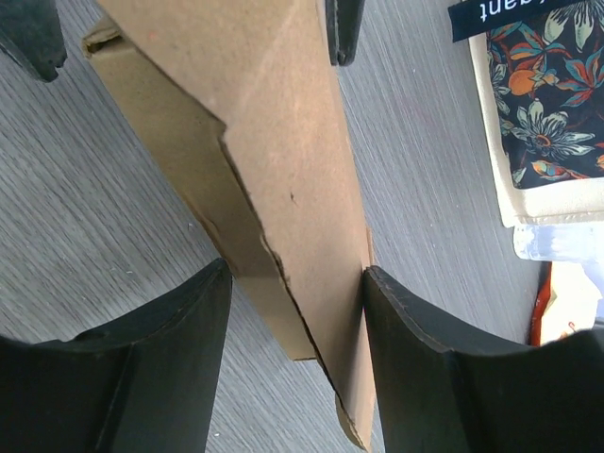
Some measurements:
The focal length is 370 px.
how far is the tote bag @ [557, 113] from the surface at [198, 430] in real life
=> A straight line from the surface at [198, 430] to the tote bag @ [557, 113] would be 42.5 centimeters long.
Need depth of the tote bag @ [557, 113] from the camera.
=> Relative to the camera, the tote bag @ [557, 113] sits at a depth of 36.8 centimeters.
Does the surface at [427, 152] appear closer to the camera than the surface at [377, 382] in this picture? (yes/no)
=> no
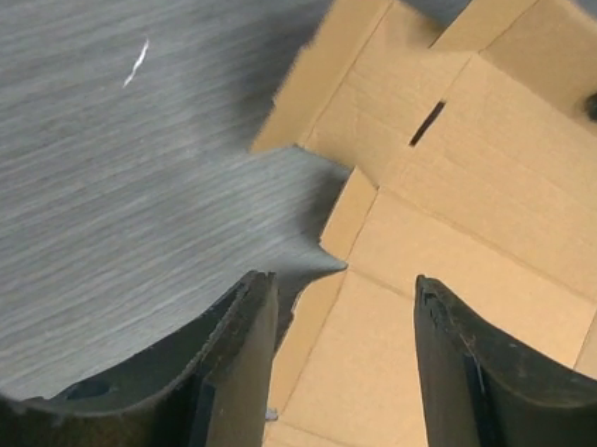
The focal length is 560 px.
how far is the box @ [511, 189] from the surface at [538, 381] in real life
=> A straight line from the surface at [538, 381] to the box @ [511, 189] would be 25.4 centimeters long.
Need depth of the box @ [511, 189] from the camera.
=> Relative to the camera, the box @ [511, 189] sits at a depth of 30.9 centimeters.
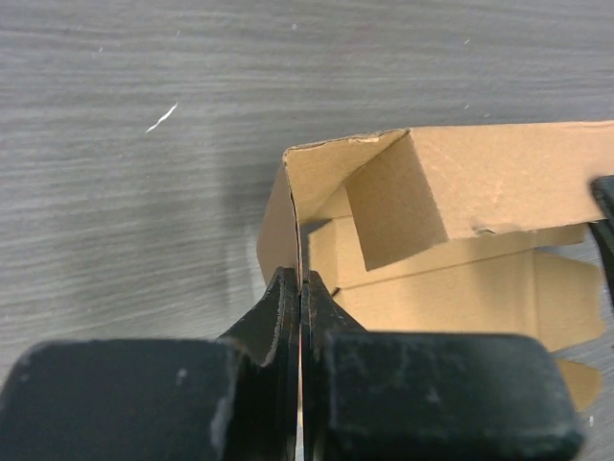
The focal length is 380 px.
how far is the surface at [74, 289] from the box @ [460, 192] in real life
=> A straight line from the box @ [460, 192] to the surface at [74, 289] would be 19.7 centimeters long.
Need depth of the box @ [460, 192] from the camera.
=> Relative to the camera, the box @ [460, 192] sits at a depth of 14.9 centimeters.
